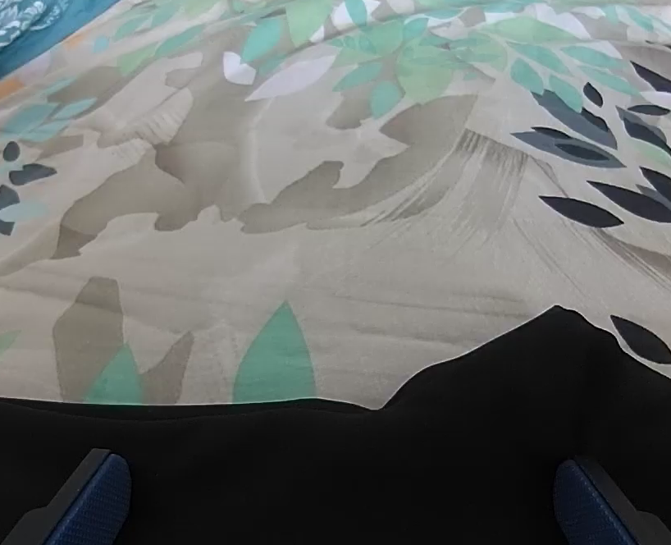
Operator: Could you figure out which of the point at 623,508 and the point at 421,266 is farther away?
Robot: The point at 421,266.
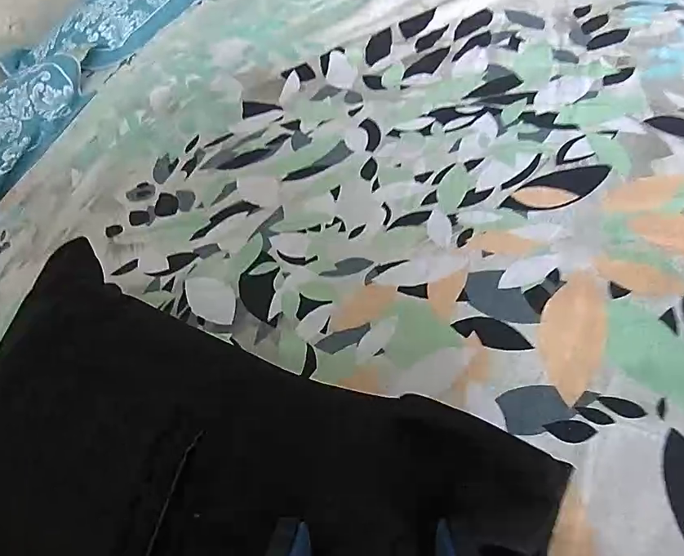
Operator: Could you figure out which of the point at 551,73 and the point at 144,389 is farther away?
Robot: The point at 551,73.
